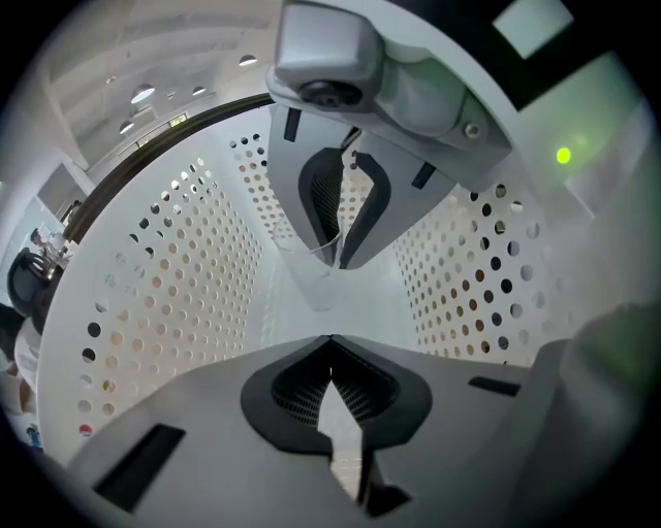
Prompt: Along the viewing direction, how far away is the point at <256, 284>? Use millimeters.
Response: ~265 millimeters

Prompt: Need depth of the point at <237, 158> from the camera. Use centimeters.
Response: ~15.3 centimeters

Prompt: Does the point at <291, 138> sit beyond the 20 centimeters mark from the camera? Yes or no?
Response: No

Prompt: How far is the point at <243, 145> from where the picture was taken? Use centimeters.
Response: ~14.3 centimeters

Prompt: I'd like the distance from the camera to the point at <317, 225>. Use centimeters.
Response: ~11.4 centimeters

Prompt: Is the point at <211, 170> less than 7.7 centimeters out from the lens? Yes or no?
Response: No

